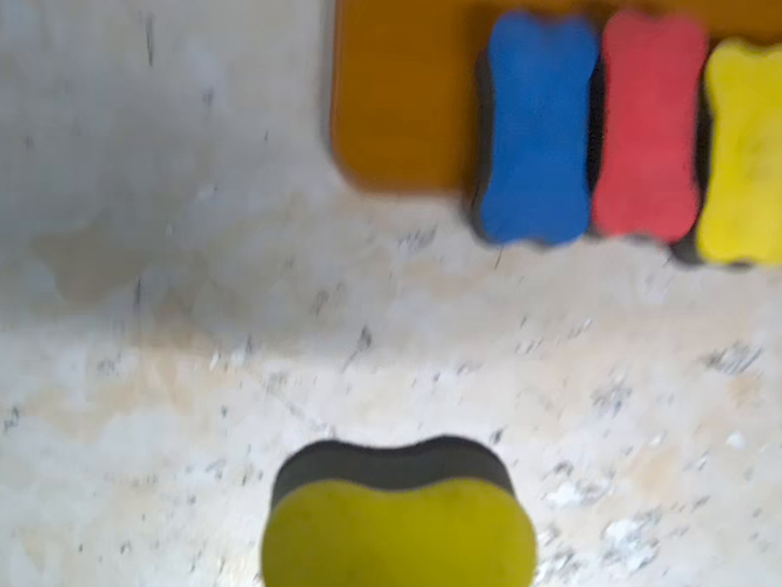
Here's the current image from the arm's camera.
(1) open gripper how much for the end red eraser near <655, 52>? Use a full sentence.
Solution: The real width of the end red eraser near <655, 52> is roughly 3.2 cm.
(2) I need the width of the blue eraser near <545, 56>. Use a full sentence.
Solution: From the image, the width of the blue eraser near <545, 56> is estimated at 3.3 cm.
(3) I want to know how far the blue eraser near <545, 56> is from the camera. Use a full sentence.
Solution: Relative to the camera, the blue eraser near <545, 56> sits at a depth of 19.0 cm.
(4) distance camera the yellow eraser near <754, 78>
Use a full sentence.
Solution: The photo places the yellow eraser near <754, 78> at a depth of 19.8 cm.
